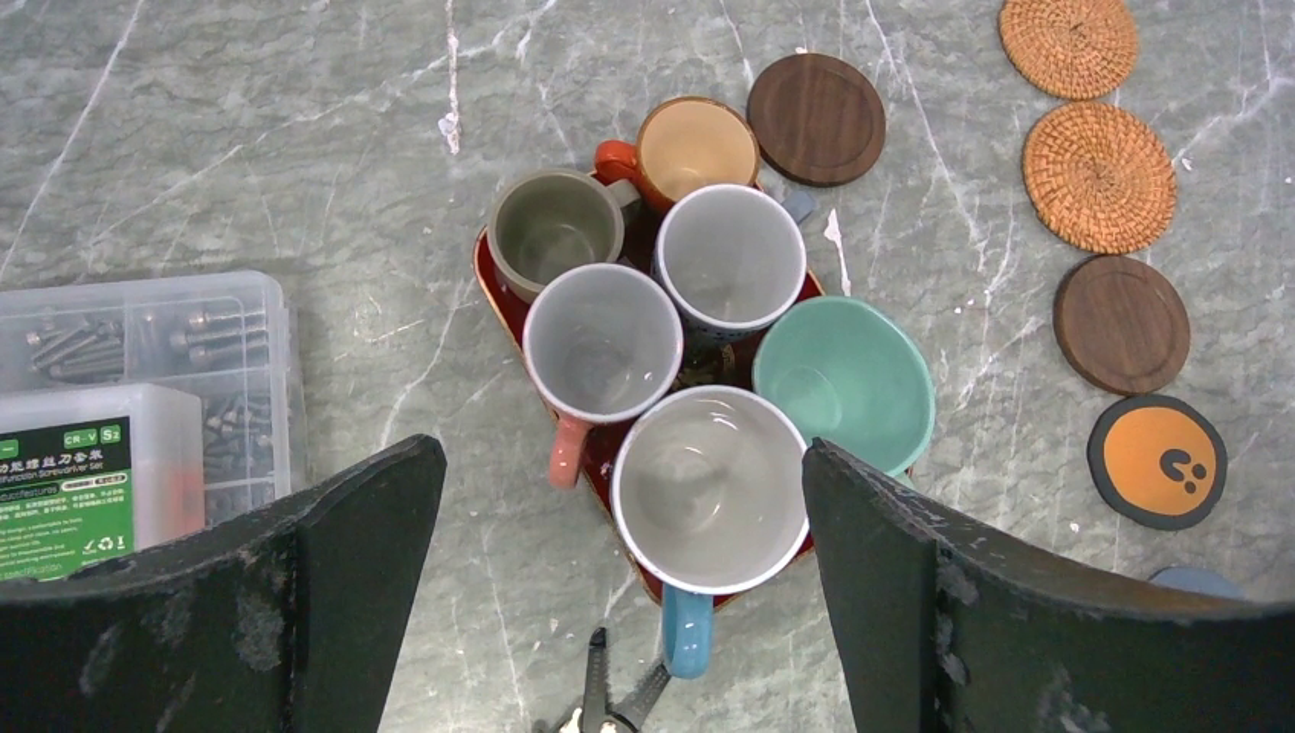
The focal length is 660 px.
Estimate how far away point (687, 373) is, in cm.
37.3
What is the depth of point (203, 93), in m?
0.375
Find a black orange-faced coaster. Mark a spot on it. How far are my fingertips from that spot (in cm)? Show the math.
Where the fingertips would meet: at (618, 448), depth ≈ 14.9 cm
Black orange-faced coaster: at (1156, 460), depth ≈ 40.0 cm
Ahead = object depth − fingertip depth = 40.0 − 14.9 = 25.1 cm
Right of the fingertips ≈ 32.0 cm
Down from the fingertips ≈ 3.8 cm
Distance = √(ahead² + right² + down²) = √(25.1² + 32.0² + 3.8²) = 40.8 cm
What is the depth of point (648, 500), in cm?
34.1
